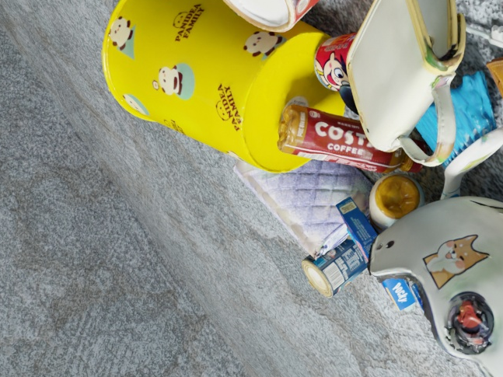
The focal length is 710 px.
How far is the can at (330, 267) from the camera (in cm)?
114.1
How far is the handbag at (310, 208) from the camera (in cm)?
105.2
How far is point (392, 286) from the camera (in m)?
1.05
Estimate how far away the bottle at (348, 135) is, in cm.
84.3
